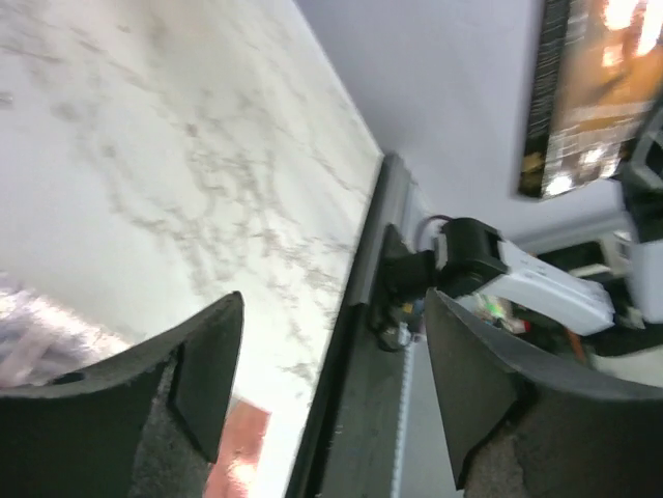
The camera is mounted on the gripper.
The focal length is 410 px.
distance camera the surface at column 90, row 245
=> 23.1cm
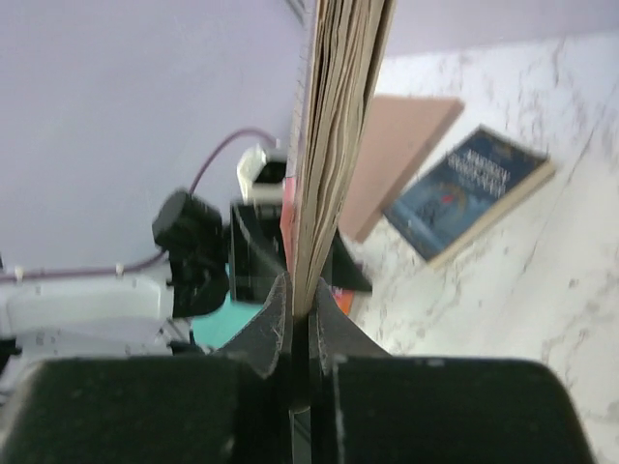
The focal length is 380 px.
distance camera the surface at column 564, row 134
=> 52.3cm
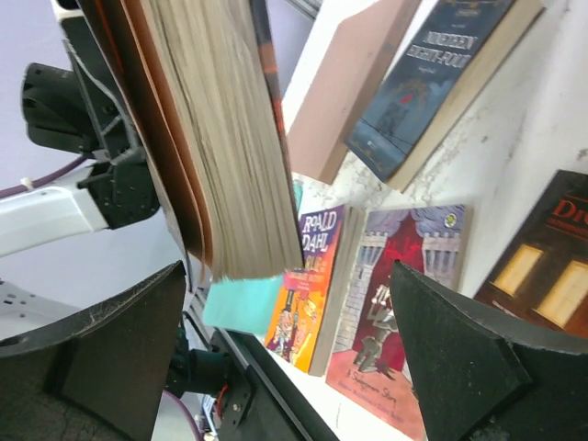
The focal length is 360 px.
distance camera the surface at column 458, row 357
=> 9.0cm
